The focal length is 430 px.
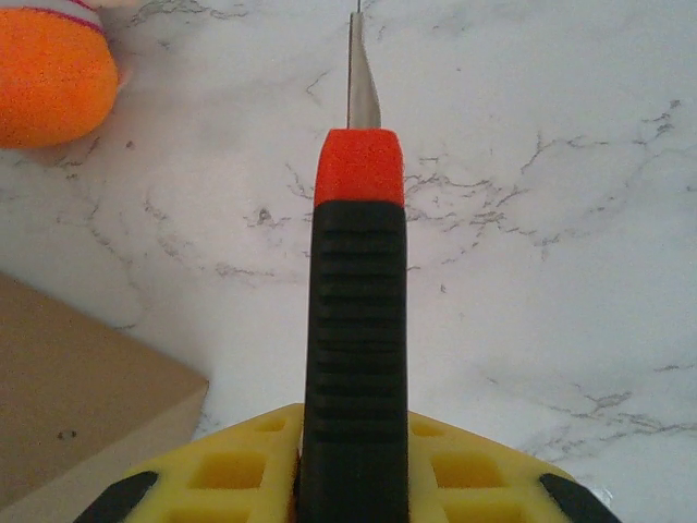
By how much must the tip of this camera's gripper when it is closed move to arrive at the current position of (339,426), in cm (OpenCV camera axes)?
(-0.2, -1.4, -3.5)

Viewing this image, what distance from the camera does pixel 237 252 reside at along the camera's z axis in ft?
0.698

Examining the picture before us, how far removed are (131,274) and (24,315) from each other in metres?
0.051

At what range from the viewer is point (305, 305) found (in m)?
0.207

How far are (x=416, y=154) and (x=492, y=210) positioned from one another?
43mm

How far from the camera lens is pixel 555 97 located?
0.605 feet

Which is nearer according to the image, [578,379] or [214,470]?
[214,470]

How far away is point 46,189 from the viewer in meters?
0.233

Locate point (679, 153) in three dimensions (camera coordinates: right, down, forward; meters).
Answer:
(0.137, -0.046, 0.176)

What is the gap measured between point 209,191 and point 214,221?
0.051ft

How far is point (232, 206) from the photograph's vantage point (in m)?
0.213

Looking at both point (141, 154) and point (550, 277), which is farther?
point (141, 154)

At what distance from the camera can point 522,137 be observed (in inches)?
7.37

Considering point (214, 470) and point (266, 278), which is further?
point (266, 278)

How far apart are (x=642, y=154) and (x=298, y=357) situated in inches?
6.92

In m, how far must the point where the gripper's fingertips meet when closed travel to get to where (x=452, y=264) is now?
0.116

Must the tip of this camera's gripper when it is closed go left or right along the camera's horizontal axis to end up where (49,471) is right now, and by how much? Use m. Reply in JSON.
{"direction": "left", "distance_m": 0.091}

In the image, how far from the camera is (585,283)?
183mm

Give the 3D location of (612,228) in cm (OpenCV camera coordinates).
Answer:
(11.2, -1.6, 18.1)

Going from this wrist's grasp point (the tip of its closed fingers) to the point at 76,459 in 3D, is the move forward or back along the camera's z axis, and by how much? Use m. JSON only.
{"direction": "forward", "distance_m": 0.044}

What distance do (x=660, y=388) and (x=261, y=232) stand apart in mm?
189

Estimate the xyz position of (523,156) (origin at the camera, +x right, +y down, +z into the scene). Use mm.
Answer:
(77, -48, 187)

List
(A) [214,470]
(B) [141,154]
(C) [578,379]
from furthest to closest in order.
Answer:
(B) [141,154], (C) [578,379], (A) [214,470]

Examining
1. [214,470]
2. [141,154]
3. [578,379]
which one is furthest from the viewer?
[141,154]

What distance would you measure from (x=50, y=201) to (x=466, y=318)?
0.228m

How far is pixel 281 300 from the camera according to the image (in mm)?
209

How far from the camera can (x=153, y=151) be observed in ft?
0.724
